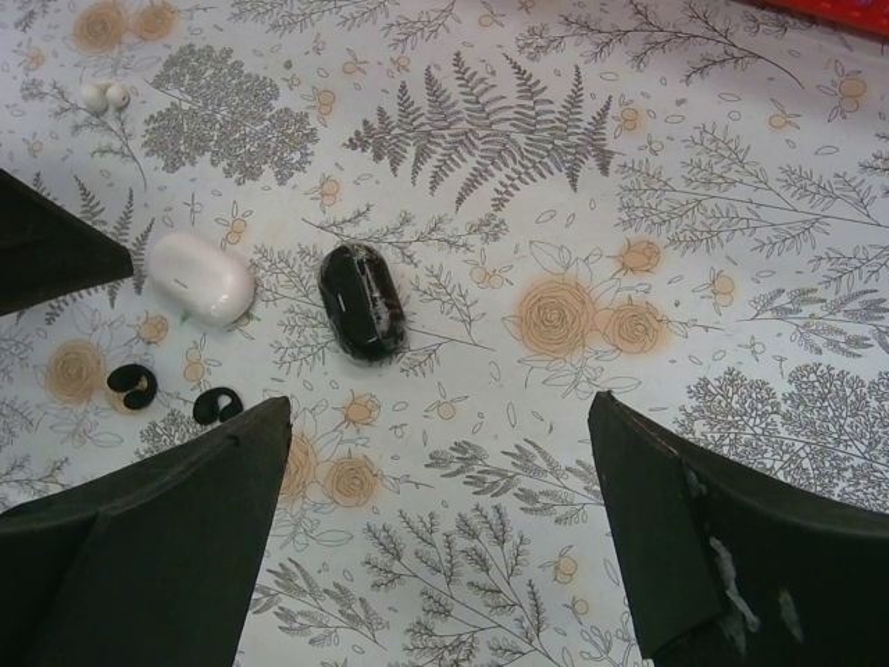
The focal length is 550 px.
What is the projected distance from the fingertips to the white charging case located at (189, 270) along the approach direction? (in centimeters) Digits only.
14

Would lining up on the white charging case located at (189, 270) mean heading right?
Nope.

